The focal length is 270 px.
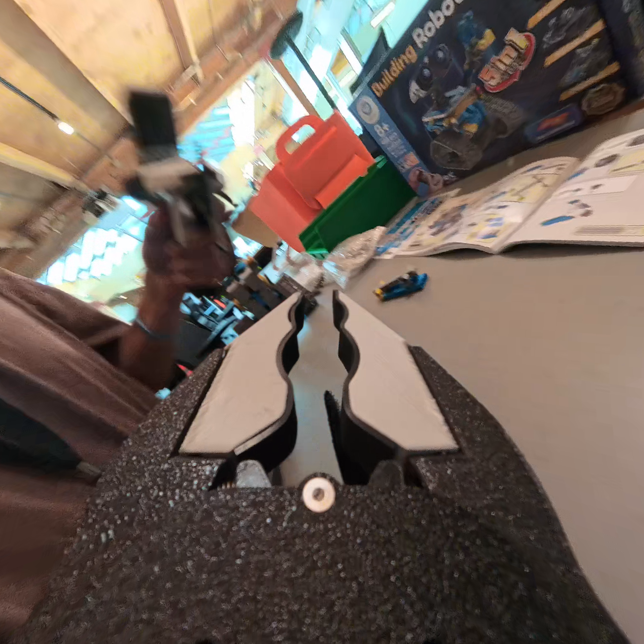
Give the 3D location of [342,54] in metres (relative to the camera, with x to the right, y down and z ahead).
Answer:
(0.368, -4.692, 4.745)

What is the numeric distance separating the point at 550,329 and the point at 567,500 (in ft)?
0.33

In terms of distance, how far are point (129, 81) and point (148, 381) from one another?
4.99 m

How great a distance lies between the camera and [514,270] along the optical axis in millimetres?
231

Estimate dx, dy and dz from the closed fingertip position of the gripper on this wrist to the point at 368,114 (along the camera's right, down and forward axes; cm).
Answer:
(8.4, -35.3, 32.7)

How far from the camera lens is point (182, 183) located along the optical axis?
187 mm

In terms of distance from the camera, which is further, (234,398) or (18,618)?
(18,618)

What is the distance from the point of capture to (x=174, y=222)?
22.2 cm

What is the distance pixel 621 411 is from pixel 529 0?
393 millimetres

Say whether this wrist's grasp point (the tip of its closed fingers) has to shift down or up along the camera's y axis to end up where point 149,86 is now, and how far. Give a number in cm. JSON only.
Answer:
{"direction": "up", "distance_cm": 332.5}

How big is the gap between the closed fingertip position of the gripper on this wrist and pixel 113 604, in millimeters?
130

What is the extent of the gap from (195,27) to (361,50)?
2548 millimetres

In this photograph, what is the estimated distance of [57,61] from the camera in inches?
108.85

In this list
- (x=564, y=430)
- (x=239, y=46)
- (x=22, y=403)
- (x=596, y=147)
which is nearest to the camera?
(x=564, y=430)

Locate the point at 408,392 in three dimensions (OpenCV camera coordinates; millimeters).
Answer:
(25, 20, 78)

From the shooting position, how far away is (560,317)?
17.3 cm

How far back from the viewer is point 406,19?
3.65m

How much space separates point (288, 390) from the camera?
7.8 centimetres

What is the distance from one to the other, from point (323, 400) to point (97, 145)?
563.4 centimetres

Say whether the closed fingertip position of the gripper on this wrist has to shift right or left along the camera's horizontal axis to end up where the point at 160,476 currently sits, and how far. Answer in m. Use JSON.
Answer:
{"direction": "left", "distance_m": 0.034}

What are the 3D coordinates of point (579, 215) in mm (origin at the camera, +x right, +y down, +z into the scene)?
(198, -81, 207)

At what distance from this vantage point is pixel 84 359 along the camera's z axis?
30.8 cm

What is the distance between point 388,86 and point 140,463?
1.813 ft

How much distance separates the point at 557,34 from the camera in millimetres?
275

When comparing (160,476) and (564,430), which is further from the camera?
(564,430)

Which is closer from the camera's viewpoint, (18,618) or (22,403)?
(18,618)

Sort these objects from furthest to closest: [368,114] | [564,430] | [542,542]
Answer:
[368,114]
[564,430]
[542,542]
